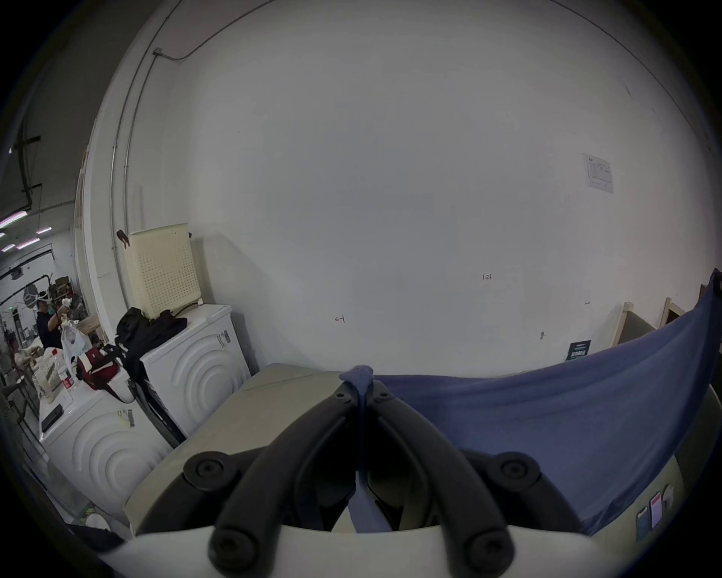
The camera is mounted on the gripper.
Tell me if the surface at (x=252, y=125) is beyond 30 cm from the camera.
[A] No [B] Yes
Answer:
B
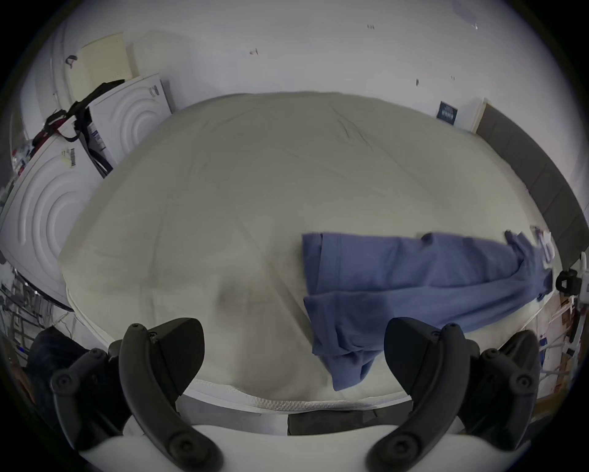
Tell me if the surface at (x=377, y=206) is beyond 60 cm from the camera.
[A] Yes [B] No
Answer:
B
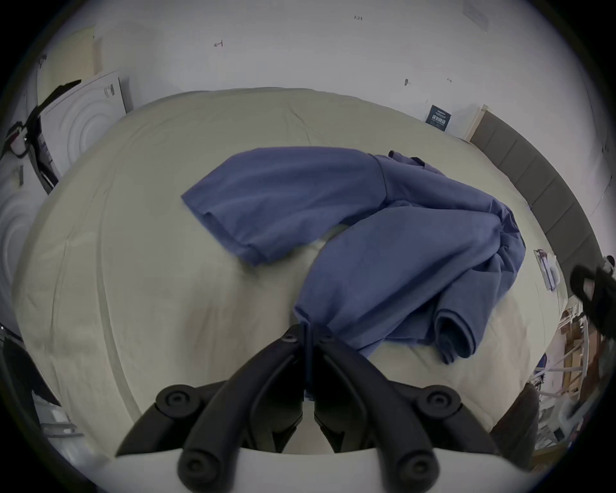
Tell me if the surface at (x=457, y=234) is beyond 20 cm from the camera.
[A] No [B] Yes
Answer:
A
